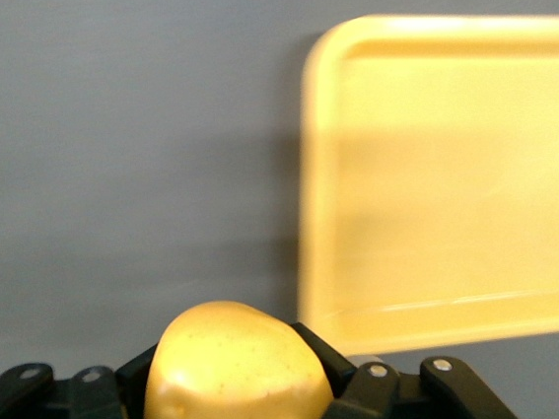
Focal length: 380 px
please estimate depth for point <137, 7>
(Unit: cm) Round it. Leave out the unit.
24
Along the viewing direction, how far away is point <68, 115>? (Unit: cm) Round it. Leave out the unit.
25
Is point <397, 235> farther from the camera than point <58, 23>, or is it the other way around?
point <397, 235>
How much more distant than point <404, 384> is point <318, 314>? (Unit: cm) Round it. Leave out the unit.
21
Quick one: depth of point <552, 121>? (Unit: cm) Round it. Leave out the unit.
31
